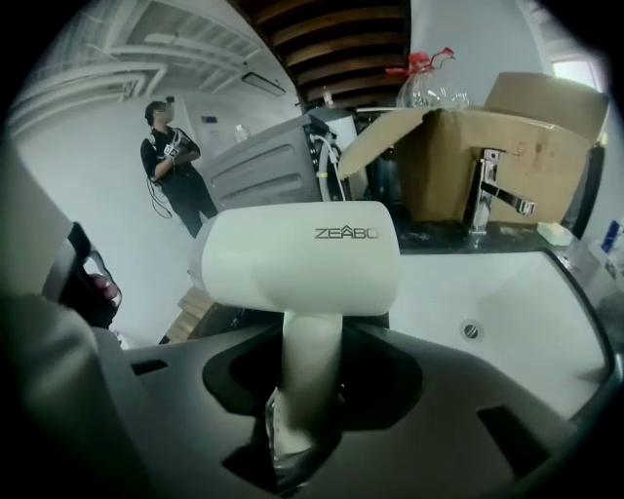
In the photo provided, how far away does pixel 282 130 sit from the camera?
364 mm

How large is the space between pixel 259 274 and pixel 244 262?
0.42 inches

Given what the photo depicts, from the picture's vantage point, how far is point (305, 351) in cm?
7.8

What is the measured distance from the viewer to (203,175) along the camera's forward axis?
529 mm

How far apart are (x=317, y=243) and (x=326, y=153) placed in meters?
0.451

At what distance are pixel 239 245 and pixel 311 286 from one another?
4.5 centimetres

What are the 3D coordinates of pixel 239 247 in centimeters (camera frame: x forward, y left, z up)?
(7.6, 4.1, 0.1)

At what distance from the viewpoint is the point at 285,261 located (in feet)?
0.243

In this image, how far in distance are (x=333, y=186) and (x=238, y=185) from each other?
0.371m

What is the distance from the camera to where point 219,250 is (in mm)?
77

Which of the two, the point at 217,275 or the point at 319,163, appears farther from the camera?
the point at 319,163

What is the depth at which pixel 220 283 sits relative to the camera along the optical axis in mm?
79

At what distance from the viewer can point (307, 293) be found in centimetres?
7.6

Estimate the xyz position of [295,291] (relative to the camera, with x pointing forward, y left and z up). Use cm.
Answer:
(7.6, 0.9, -2.3)

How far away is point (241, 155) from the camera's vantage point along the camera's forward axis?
44.2 cm

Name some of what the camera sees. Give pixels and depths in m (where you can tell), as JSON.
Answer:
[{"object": "small metal drain", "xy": [470, 330]}, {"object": "brown cardboard box", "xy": [512, 147]}, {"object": "dryer", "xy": [297, 258], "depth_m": 0.073}, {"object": "clear plastic bottle", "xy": [424, 87]}, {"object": "chrome faucet", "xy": [487, 200]}]

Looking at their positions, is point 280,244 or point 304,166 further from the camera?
point 304,166
